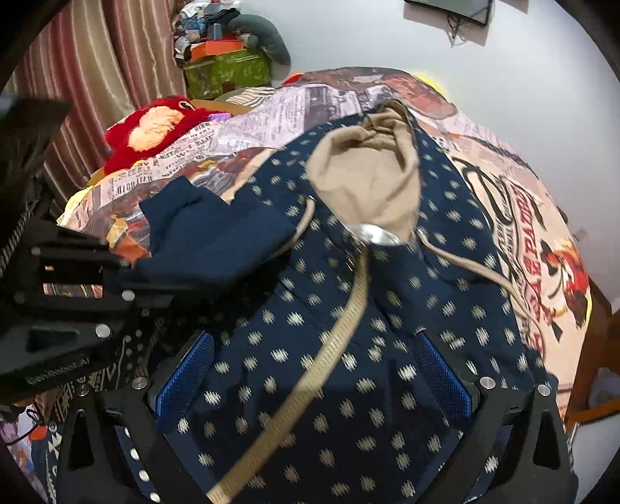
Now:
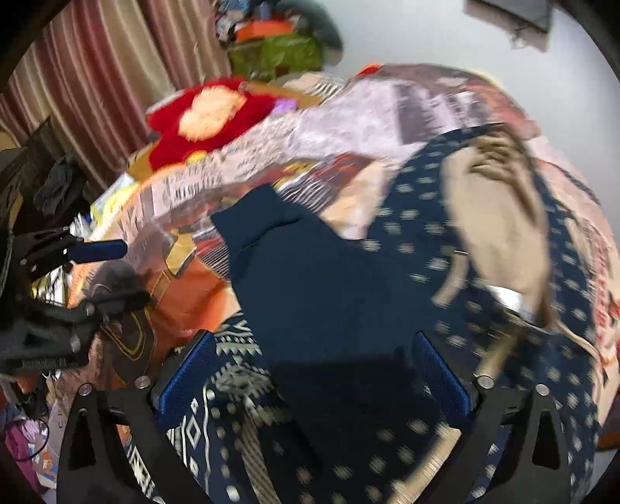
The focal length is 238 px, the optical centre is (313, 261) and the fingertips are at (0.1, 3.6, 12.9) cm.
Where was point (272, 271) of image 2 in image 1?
[178, 238]
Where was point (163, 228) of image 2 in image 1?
[106, 214]
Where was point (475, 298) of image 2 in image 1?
[327, 235]
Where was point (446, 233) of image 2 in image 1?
[299, 186]
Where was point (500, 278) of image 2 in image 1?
[359, 217]
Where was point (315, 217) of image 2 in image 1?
[216, 196]
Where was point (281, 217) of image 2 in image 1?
[189, 198]
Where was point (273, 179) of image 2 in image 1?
[190, 173]
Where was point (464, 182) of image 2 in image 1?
[334, 150]
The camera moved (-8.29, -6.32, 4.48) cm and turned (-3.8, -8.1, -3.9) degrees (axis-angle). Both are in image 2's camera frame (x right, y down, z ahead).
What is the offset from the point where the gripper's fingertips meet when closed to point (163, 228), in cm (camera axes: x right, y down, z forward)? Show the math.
Same point in image 1: (106, 214)
Lens distortion: too large to triangulate
Depth ≈ 21.4 cm
Right of the camera ≈ -15.8 cm
Down from the camera ≈ -3.5 cm
From the fingertips = (right, down, depth) - fingertips = (-15.8, -3.5, 21.4) - (0.1, 3.6, 12.9) = (-15.9, -7.1, 8.5) cm
If I closed now, would that point be between the fingertips? no
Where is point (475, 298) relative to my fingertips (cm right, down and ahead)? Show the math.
Same point in image 1: (327, 235)
Lens distortion: too large to triangulate
Depth ≈ 15.3 cm
Right of the camera ≈ 12.7 cm
Down from the camera ≈ 2.9 cm
From the fingertips = (right, down, depth) - fingertips = (12.7, 2.9, 15.3) - (0.1, 3.6, 12.9) = (12.6, -0.7, 2.4) cm
If I closed now, would that point be between the fingertips? no
